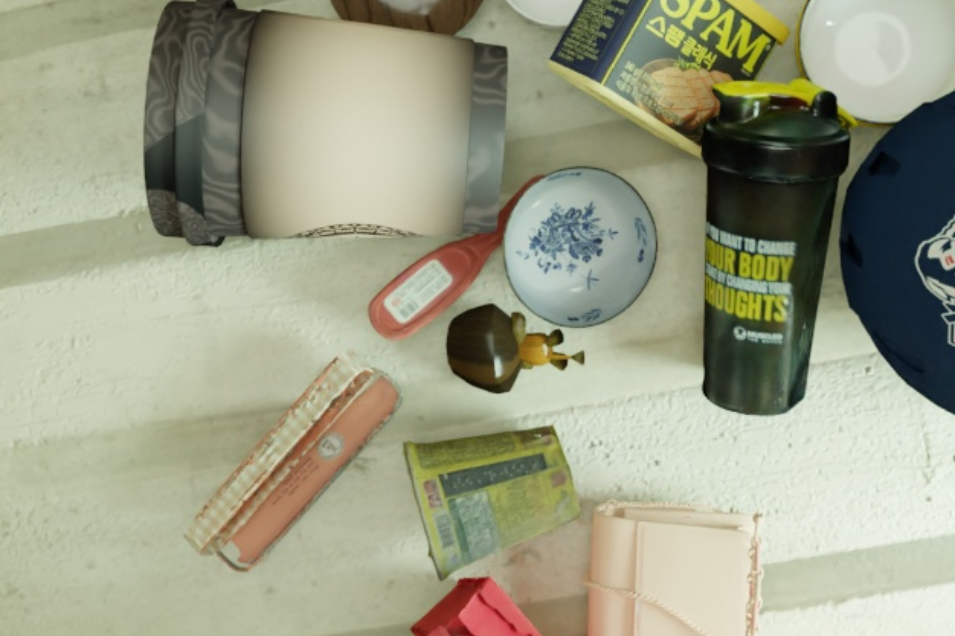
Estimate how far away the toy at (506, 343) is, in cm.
99.0
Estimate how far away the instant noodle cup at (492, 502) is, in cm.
98.0
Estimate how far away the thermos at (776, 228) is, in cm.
93.5
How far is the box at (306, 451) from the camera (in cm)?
100.9
